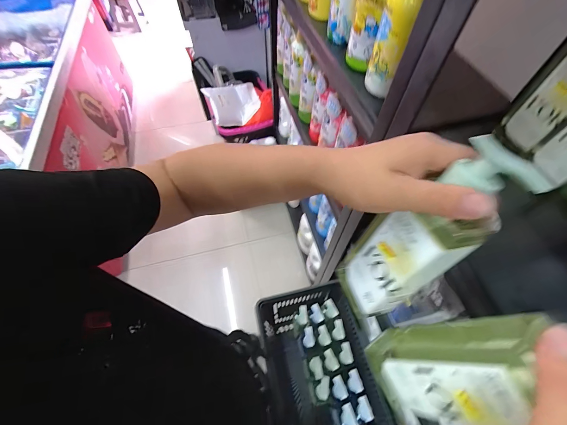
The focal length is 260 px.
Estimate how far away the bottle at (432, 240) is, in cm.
25.2
